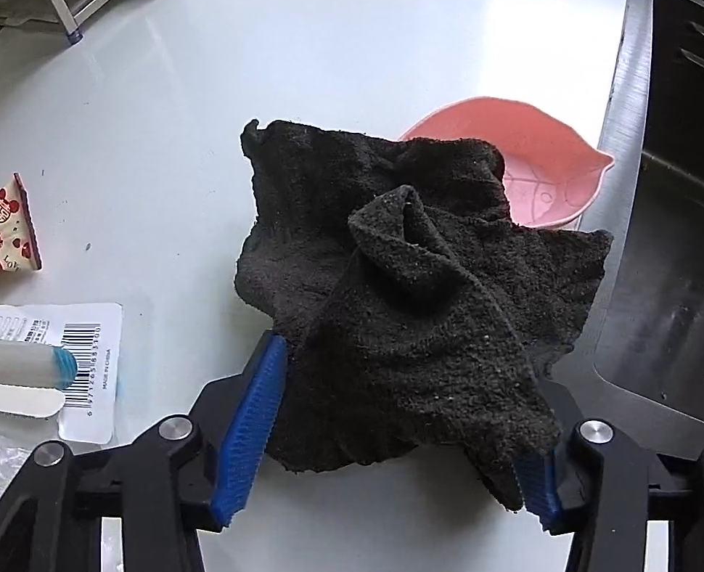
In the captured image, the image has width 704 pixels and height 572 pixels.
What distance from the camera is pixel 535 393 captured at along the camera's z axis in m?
0.085

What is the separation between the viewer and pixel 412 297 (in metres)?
0.101

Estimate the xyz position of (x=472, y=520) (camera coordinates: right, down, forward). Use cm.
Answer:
(3.8, 7.9, 13.1)

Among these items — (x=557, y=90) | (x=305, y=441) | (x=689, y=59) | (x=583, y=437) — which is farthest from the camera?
(x=689, y=59)

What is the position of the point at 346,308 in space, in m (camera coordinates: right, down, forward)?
(-0.001, 0.005, 0.103)

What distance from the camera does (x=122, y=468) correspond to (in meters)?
0.076

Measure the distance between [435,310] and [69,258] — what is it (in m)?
0.180

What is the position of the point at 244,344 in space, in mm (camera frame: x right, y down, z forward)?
(-40, 22, 163)

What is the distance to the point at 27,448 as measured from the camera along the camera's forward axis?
0.150 meters

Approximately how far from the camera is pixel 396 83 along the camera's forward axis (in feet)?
0.689

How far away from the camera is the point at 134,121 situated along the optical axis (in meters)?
0.219

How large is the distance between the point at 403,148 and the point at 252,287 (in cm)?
6.4

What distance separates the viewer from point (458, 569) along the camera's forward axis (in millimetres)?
124

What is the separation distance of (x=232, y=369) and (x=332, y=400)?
62mm

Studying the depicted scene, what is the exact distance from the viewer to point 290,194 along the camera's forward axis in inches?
5.51

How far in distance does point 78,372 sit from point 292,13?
0.788 feet

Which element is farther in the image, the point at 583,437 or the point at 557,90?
the point at 557,90

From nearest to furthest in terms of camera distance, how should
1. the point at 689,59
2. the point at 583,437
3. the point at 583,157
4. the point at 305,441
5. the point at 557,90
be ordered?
the point at 583,437 < the point at 305,441 < the point at 583,157 < the point at 557,90 < the point at 689,59

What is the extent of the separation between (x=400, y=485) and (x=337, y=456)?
0.032 meters

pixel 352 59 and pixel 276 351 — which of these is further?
pixel 352 59

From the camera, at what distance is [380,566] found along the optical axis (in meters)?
0.128

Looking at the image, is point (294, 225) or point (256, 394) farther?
point (294, 225)

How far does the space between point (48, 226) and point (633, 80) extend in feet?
1.106
